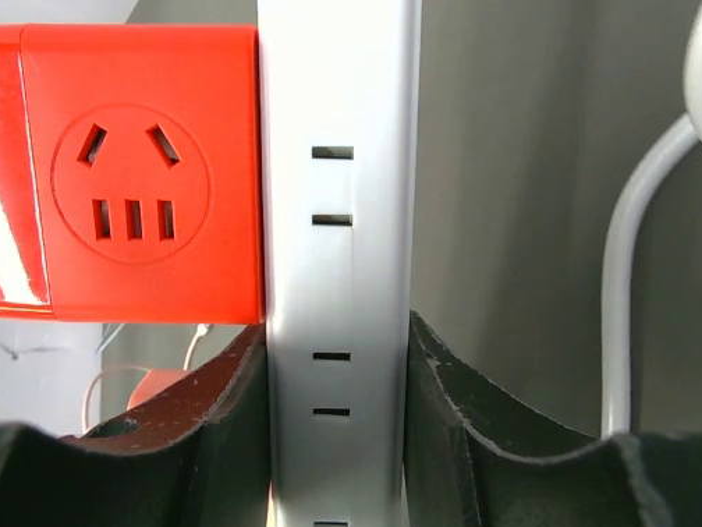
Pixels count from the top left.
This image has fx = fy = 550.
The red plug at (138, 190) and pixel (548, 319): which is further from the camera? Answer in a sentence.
Between the red plug at (138, 190) and pixel (548, 319), the more distant from the lens is pixel (548, 319).
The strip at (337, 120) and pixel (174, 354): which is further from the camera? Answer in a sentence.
Between the strip at (337, 120) and pixel (174, 354), the more distant from the lens is pixel (174, 354).
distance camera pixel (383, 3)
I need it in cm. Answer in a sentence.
From where the picture was taken, pixel (383, 3) is about 9.4 cm away.
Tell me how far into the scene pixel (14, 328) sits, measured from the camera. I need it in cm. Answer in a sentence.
The camera sees pixel (14, 328) at a depth of 82.9 cm.
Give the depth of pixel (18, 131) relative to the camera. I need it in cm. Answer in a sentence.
Pixel (18, 131) lies at roughly 10.2 cm from the camera.
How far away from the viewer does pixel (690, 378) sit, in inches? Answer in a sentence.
The camera sees pixel (690, 378) at a depth of 5.5 in.
